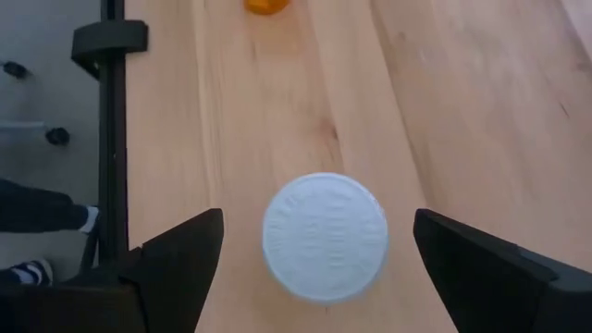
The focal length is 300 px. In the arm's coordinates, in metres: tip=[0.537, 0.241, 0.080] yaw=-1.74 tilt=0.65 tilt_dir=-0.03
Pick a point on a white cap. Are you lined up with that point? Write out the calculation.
White cap: pixel (326, 230)
Where the gripper would land if lowered straight down: (322, 219)
Offset right in the picture: about 0.001 m
Offset up in the picture: about -0.005 m
Picture right, in the arm's axes = (cos(yaw), sin(yaw)) = (cos(-1.74), sin(-1.74)) = (-0.168, -0.986)
Picture up, in the arm's axes = (-sin(yaw), cos(yaw)) = (0.986, -0.168)
Move = offset right * picture right + offset up * picture up = 0.001 * (-0.168, -0.986) + (-0.005) * (0.986, -0.168) = (-0.005, 0.000) m
Target = tip + move = (0.537, 0.241) + (-0.005, 0.000) = (0.532, 0.241) m
Distance to move = sqrt((-0.005)^2 + 0.000^2) = 0.005 m
Lined up (within 0.02 m)? 0.005 < 0.02, so yes
